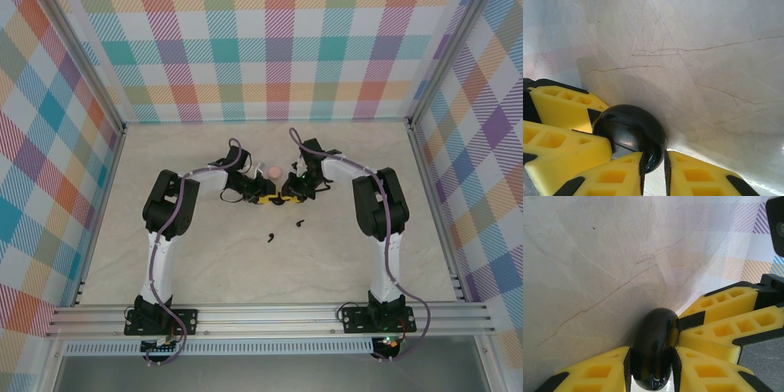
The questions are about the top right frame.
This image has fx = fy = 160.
The lateral correction needed for the case seen at x=630, y=130 is to the left.
